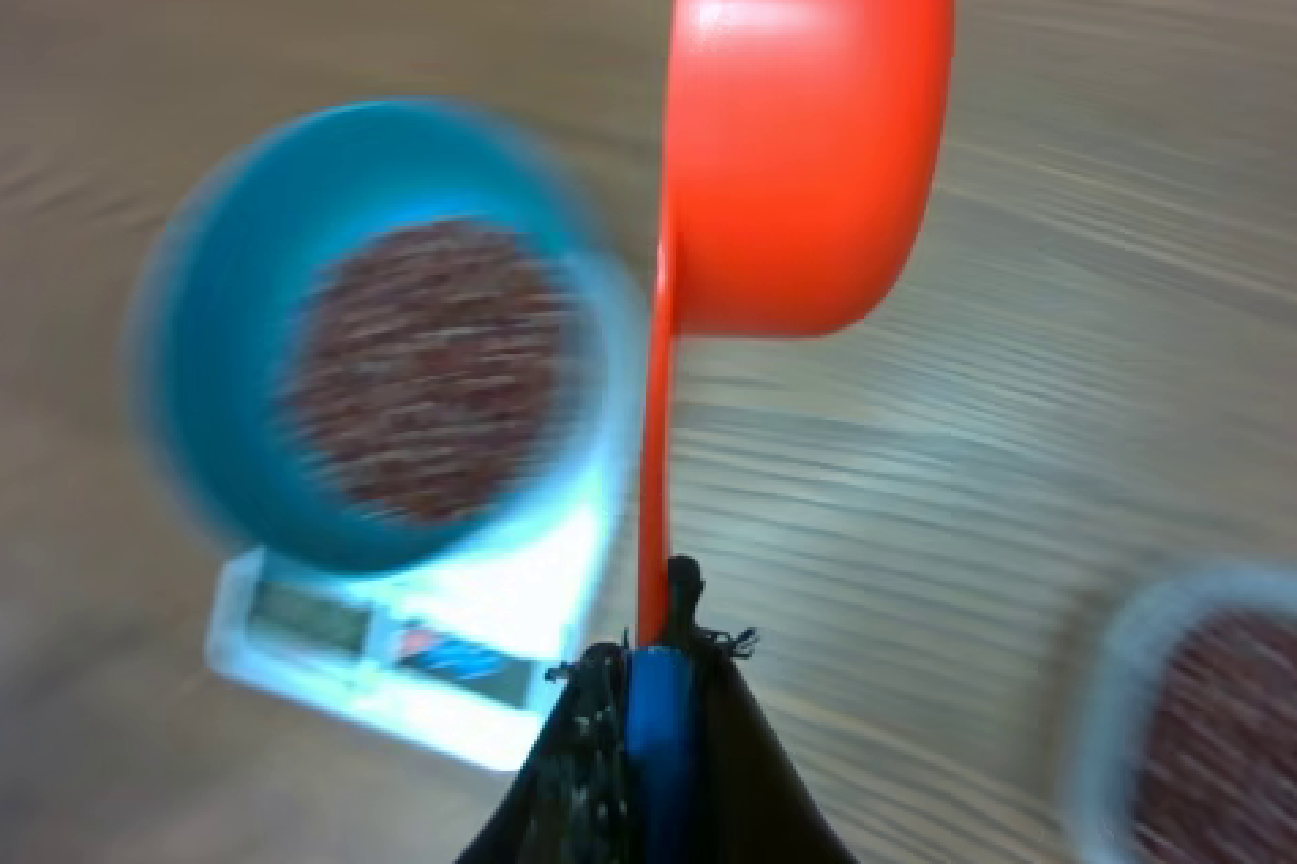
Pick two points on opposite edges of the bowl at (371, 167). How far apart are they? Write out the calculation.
True size: about 16.6 cm
Edge pixels: (311, 114), (442, 550)
Apparent size = sqrt((442 - 311)^2 + (550 - 114)^2) = 455 px
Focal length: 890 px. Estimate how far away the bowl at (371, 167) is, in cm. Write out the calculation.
Depth = focal length * true size / apparent size = 890 * 16.6 / 455 = 32.5 cm
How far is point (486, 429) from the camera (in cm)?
33.7
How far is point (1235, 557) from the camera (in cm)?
33.1
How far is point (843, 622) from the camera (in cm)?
35.1
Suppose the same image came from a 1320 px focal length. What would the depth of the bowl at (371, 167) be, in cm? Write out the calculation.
Depth = focal length * true size / apparent size = 1320 * 16.6 / 455 = 48.2 cm
